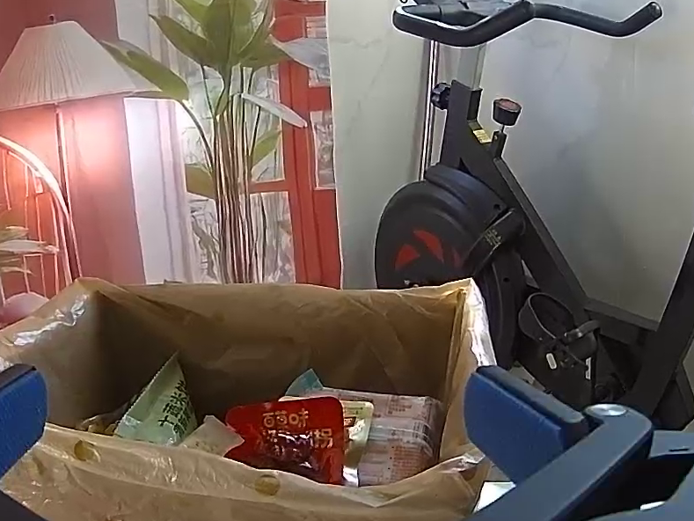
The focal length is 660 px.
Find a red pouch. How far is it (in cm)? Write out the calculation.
Position in the image: (298, 436)
Edge pixels: (243, 440), (345, 440)
Apparent span = 345 - 243 = 102 px
Actual span ≈ 5.6 cm
Distance from the camera = focal length × actual span / apparent span = 660 × 5.6 / 102 = 36.2 cm
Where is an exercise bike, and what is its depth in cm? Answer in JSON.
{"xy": [469, 218], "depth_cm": 125.0}
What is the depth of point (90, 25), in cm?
94.9
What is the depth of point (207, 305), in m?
0.48
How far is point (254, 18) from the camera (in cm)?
107.4
